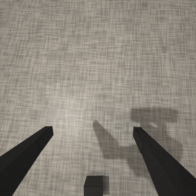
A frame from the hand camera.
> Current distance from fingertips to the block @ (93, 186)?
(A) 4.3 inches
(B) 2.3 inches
A
